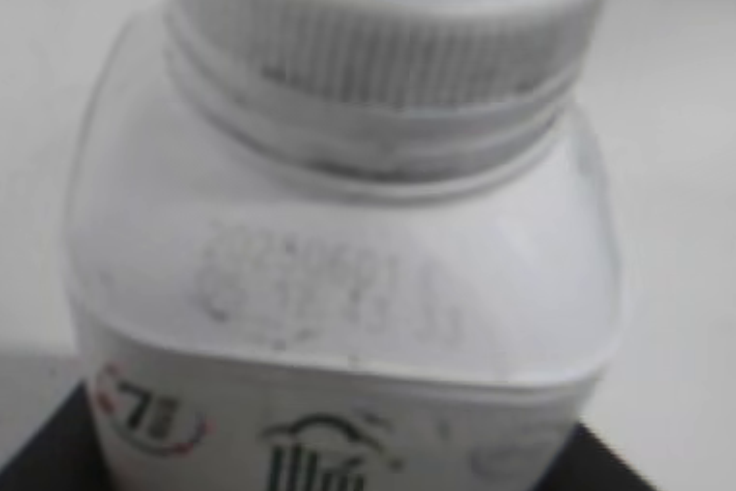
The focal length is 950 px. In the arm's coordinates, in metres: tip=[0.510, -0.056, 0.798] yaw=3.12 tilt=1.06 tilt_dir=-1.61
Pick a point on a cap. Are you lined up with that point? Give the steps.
Cap: pixel (383, 22)
Where the gripper would land if lowered vertically: (307, 444)
Offset right in the picture ≈ 0.001 m
Offset up in the picture ≈ 0.004 m
Picture right, in the arm's axes = (cos(yaw), sin(yaw)) = (cos(3.12), sin(3.12)) = (-1.000, 0.022)
Picture up, in the arm's axes = (-sin(yaw), cos(yaw)) = (-0.022, -1.000)
Move = offset right × picture right + offset up × picture up = 0.001 × (-1.000, 0.022) + 0.004 × (-0.022, -1.000) = (-0.001, -0.004) m
Goal = tip + move = (0.510, -0.056) + (-0.001, -0.004) = (0.509, -0.060) m
Distance to move = √((-0.001)² + (-0.004)²) = 0.004 m
Lined up (within 0.02 m)? 0.004 < 0.02, so yes
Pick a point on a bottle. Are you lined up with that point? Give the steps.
Bottle: pixel (344, 314)
Where the gripper would land if lowered vertically: (307, 444)
Offset right in the picture ≈ 0.000 m
Offset up in the picture ≈ -0.008 m, ignoring height (the point only appears above the landing spot because of the viewpoint)
Picture right, in the arm's axes = (cos(yaw), sin(yaw)) = (cos(3.12), sin(3.12)) = (-1.000, 0.022)
Picture up, in the arm's axes = (-sin(yaw), cos(yaw)) = (-0.022, -1.000)
Move = offset right × picture right + offset up × picture up = 0.000 × (-1.000, 0.022) + (-0.008) × (-0.022, -1.000) = (0.000, 0.008) m
Goal = tip + move = (0.510, -0.056) + (0.000, 0.008) = (0.510, -0.048) m
Distance to move = √(0.000² + 0.008²) = 0.008 m
Lined up (within 0.02 m)? 0.008 < 0.02, so yes
